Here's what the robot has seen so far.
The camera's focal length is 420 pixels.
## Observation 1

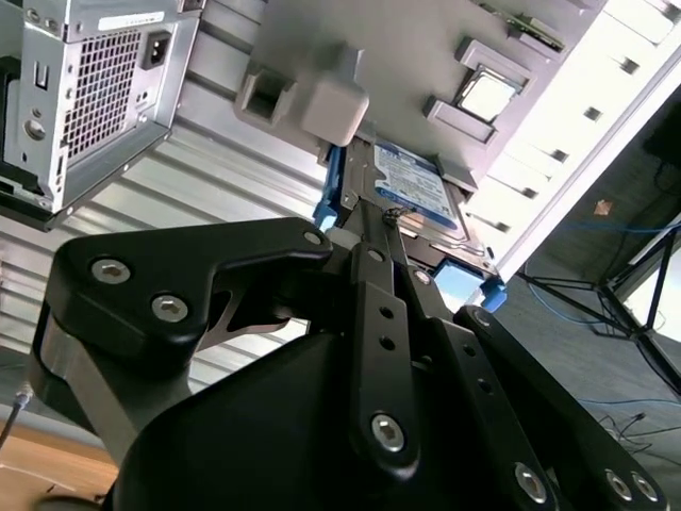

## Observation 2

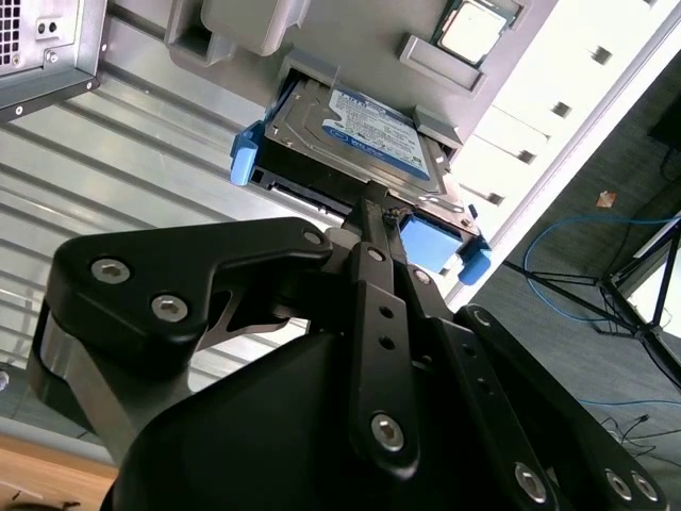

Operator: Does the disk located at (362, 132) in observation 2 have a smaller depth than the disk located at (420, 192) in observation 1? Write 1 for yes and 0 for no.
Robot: 1
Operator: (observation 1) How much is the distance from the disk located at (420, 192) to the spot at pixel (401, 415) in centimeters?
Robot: ~23.3 centimeters
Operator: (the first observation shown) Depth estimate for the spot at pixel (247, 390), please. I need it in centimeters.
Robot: ~6.8 centimeters
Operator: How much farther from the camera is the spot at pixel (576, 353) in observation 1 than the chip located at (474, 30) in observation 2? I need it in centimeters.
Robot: 130.9 centimeters
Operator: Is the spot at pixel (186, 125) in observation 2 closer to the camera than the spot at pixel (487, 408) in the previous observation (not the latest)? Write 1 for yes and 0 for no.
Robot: 0
